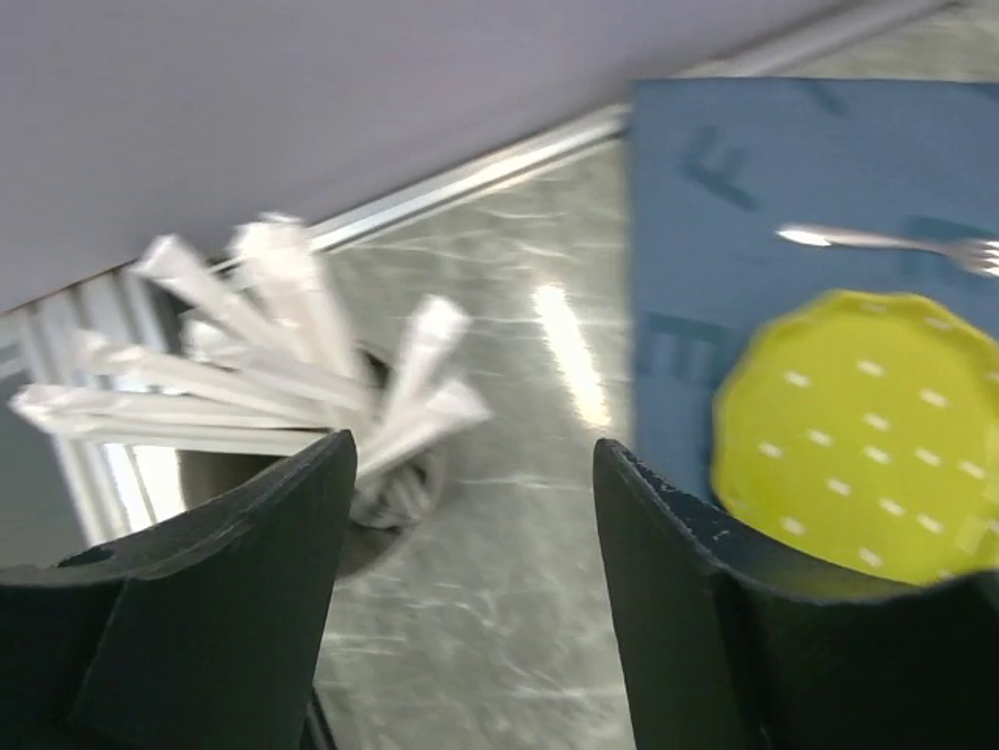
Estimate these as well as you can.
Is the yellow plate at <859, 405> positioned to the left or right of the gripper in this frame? right
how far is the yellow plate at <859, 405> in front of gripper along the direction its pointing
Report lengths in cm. 15.2 centimetres.
